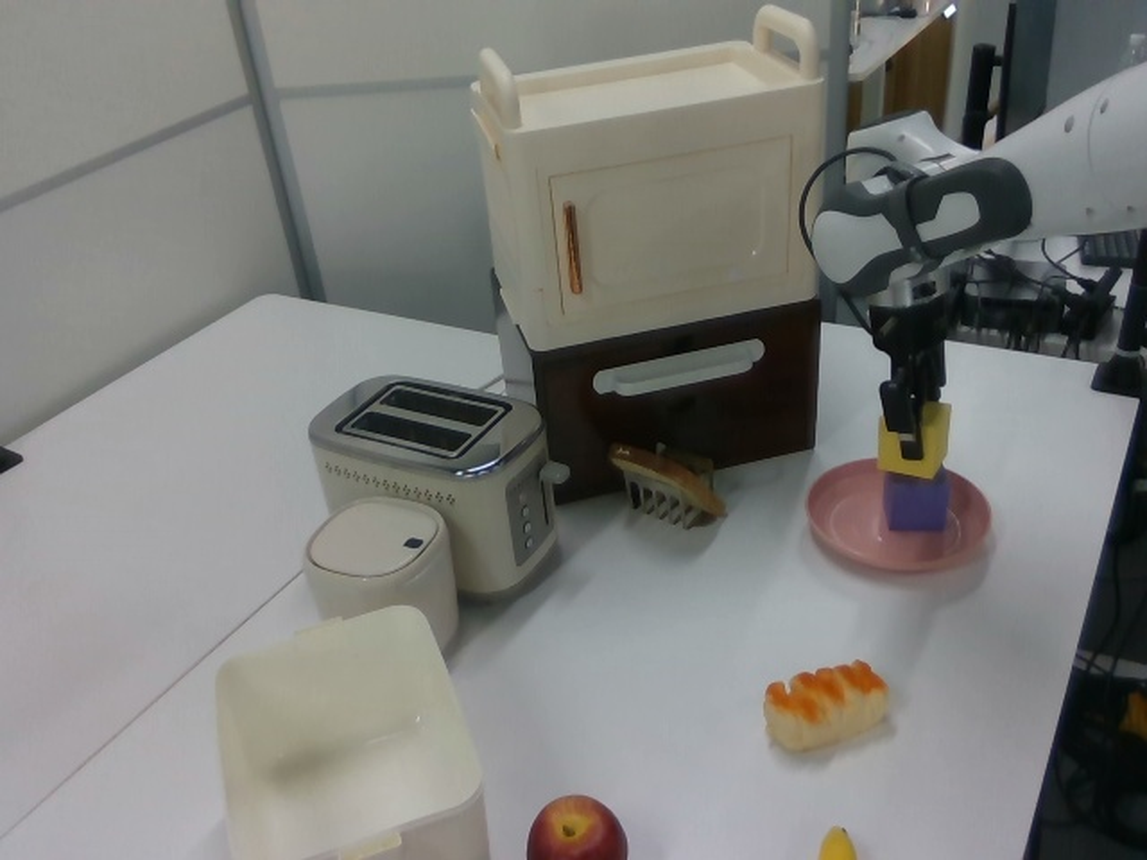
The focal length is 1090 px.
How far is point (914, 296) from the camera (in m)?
1.08
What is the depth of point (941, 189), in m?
0.83
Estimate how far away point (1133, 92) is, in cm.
70.1
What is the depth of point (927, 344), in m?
1.11
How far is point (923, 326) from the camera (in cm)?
109.9
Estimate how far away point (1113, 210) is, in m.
0.74
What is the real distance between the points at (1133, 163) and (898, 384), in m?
0.42
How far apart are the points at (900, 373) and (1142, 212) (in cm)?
40.4
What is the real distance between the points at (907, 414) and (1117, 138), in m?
0.44
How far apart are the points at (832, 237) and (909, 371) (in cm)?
22.3
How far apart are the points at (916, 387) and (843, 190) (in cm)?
27.0
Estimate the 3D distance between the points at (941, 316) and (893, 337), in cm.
5.2
